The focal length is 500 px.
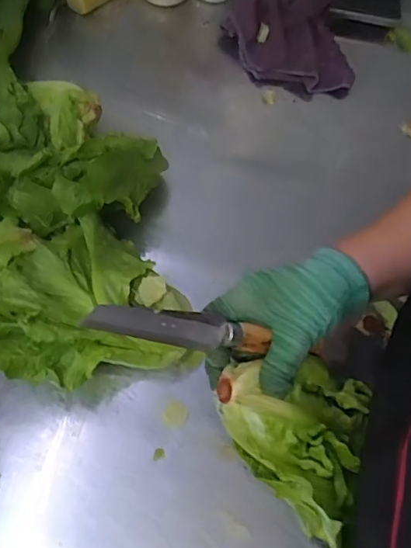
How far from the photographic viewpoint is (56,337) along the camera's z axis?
1.324 ft

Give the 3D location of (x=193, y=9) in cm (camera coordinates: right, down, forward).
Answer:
(-1.8, -39.9, 72.2)

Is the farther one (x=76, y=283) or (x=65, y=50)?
(x=65, y=50)

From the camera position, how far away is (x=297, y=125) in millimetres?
715

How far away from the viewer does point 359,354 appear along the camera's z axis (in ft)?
1.826

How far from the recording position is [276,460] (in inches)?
14.69

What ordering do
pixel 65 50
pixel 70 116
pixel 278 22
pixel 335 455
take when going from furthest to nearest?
pixel 65 50
pixel 278 22
pixel 70 116
pixel 335 455

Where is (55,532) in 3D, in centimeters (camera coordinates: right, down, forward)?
(-12.2, 20.8, 42.5)

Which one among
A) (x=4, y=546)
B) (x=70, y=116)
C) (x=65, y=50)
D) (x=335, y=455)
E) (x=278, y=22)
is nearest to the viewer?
(x=335, y=455)

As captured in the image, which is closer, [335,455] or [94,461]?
[335,455]

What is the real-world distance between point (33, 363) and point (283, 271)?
0.210 meters

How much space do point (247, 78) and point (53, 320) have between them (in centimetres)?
41.5

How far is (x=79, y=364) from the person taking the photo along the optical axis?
0.413 meters

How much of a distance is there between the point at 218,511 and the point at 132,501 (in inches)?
2.80

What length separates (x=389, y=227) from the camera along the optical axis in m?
0.412

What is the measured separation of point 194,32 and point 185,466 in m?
0.612

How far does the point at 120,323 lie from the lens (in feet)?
1.039

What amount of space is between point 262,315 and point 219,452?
5.89 inches

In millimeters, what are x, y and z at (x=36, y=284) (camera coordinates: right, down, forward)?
(-144, 9, 422)

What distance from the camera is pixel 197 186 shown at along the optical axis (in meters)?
1.328

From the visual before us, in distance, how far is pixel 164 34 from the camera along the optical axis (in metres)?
0.745

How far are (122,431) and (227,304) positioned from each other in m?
0.164

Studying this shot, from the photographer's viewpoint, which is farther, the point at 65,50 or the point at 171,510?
the point at 65,50
